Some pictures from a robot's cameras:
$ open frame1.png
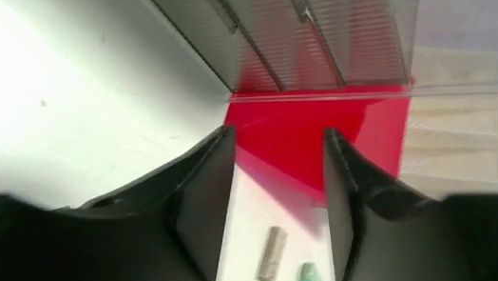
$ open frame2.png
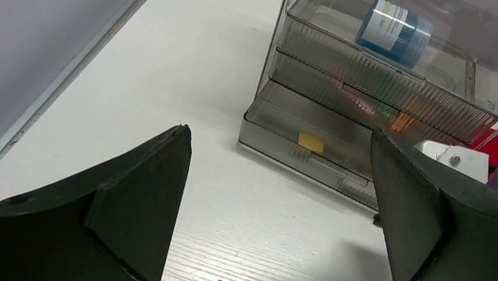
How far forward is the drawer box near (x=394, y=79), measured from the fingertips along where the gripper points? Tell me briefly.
7.1 inches in the pointing direction.

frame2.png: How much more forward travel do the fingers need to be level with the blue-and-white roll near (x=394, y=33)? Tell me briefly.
About 8.9 inches, forward only.

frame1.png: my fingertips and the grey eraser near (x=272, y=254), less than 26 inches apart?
yep

